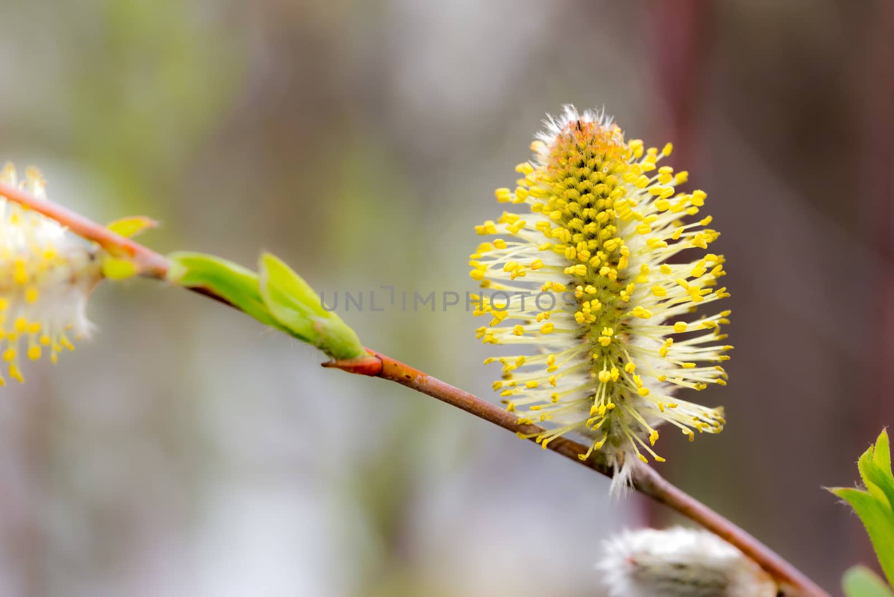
### depth of the yellow catkin seen at <605, 289>
Report lengths in centimetres.
About 7 centimetres

### In this picture, how far from the camera is the green leaflet at branch tip seen at <221, 282> (centimetres)?
About 6 centimetres

### is the spot at <578, 364> further away than 2.8 centimetres from cam
Yes or no?
Yes

